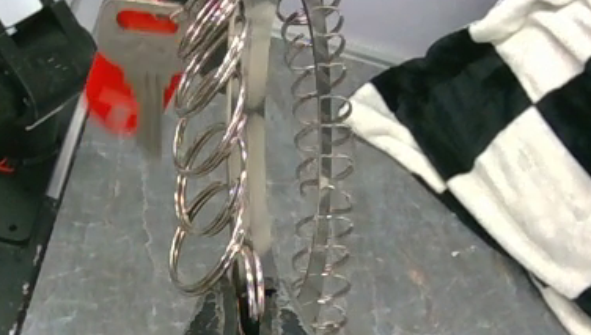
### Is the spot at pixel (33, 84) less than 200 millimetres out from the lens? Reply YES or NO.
NO

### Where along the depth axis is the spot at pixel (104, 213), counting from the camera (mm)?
It's 578 millimetres away.

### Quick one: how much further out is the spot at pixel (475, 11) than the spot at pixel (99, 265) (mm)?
It's 282 millimetres deeper.

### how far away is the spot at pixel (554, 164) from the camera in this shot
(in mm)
Maybe 625 millimetres.

